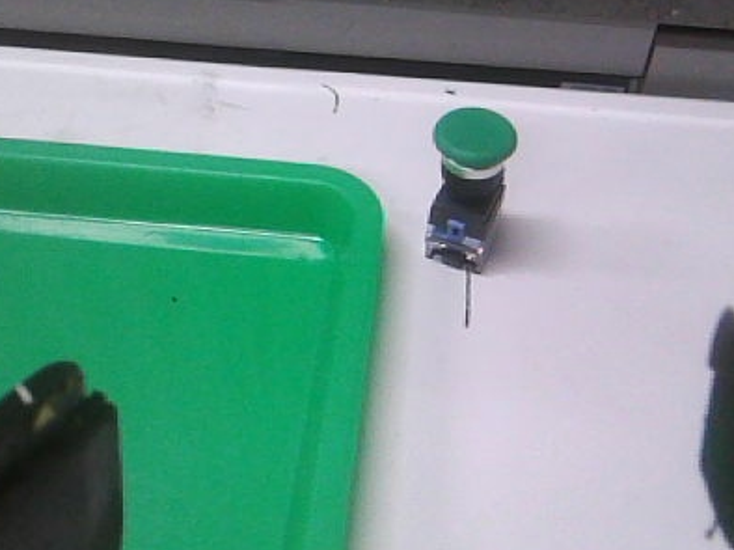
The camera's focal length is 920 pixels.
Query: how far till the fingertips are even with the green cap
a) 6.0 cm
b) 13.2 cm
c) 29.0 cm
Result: c)
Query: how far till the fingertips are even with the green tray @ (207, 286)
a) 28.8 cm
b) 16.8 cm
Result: a)
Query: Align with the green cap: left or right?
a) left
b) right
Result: b)
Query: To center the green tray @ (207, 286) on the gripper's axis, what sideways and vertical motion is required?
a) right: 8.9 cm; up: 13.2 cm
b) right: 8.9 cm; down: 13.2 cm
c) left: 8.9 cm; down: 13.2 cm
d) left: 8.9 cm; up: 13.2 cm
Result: c)
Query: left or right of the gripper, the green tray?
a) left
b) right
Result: a)
